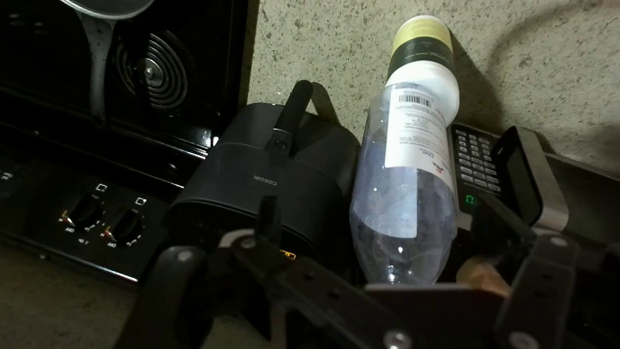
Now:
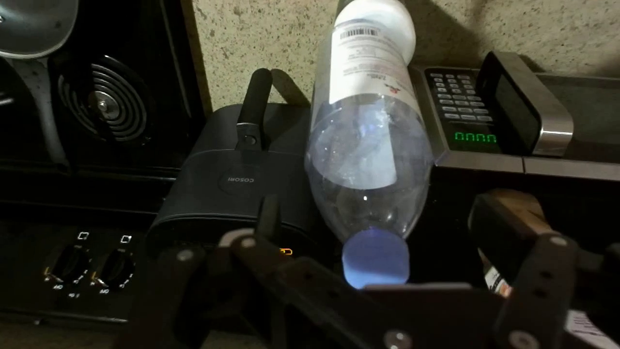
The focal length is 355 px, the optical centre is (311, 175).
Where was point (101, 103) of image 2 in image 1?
[148, 69]
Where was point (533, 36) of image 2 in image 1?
[553, 120]
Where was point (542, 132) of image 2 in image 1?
[541, 217]
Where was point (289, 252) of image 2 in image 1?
[293, 256]
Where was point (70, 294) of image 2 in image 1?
[80, 240]
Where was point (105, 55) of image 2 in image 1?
[167, 30]
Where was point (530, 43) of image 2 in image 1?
[549, 125]
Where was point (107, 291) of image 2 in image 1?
[114, 245]
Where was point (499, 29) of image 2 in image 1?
[526, 105]
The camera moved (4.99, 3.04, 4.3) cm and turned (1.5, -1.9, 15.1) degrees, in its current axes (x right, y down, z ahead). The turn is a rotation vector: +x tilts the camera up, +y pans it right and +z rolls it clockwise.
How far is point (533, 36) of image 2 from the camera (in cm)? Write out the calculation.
Same point in image 1: (553, 120)
Lens distortion: small
Without the rotation = (553, 120) rotated by (-1.5, 1.9, -15.1) degrees = (547, 65)
Parallax in y = 65 − 36 = 29 px
Pixels from centre = 65 − 175 = -110 px
Depth = (focal length × move down − pixels from centre × move ahead) / parallax = (355 × 3.04 − (-110) × 4.3) / 29 = (1079.2 − (-473)) / 29 = 1552.2 / 29 = 53.5 cm
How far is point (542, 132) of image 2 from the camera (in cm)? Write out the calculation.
Same point in image 1: (541, 217)
Lens distortion: small
Without the rotation = (541, 217) rotated by (-1.5, 1.9, -15.1) degrees = (563, 163)
Parallax in y = 163 − 132 = 31 px
Pixels from centre = 163 − 175 = -12 px
Depth = (focal length × move down − pixels from centre × move ahead) / parallax = (355 × 3.04 − (-12) × 4.3) / 31 = (1079.2 − (-51.6)) / 31 = 1130.8 / 31 = 36.5 cm
